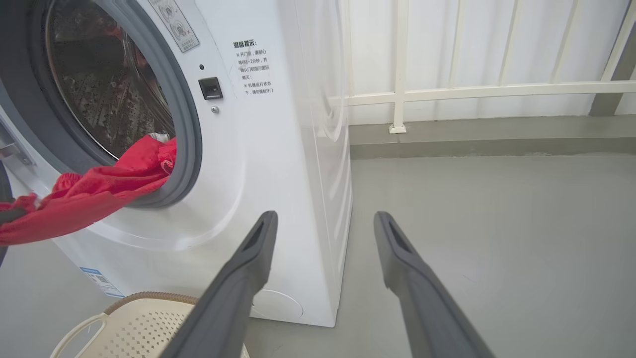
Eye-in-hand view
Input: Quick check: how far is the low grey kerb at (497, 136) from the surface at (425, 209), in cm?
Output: 50.2 centimeters
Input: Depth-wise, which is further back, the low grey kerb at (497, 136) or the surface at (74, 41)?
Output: the low grey kerb at (497, 136)
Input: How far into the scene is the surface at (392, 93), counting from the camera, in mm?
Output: Roughly 1041 millimeters.
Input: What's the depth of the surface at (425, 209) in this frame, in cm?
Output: Around 75.3 centimeters.
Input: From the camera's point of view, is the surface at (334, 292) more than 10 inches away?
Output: yep
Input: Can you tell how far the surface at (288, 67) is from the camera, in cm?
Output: Approximately 22.1 centimeters.
